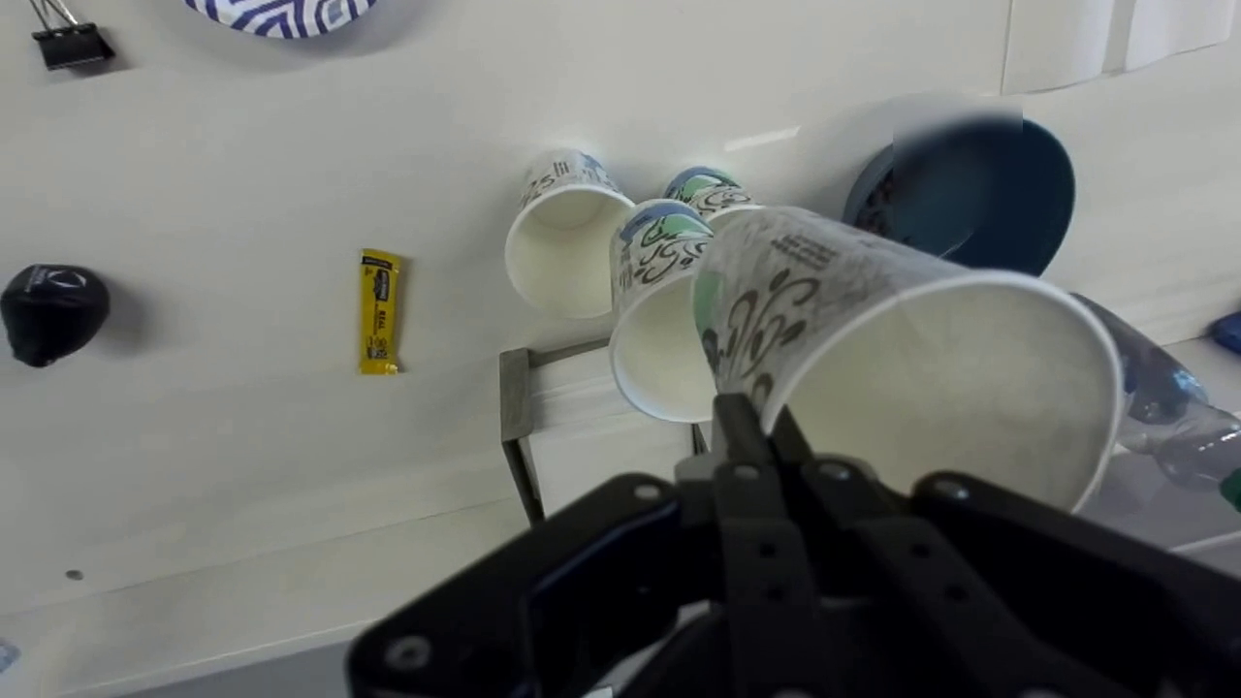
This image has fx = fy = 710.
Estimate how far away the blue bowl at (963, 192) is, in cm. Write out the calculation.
Actual size ≈ 14.9 cm
Edge pixels: (879, 154), (1070, 217)
Size in the image = √((1070 − 879)² + (217 − 154)²) = 201 px
Distance = focal length × actual size ÷ size in the image = 710 × 14.9 ÷ 201 = 52.6 cm
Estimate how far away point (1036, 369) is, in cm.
17.9
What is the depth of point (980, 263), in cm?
57.8
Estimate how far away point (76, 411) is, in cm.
55.3
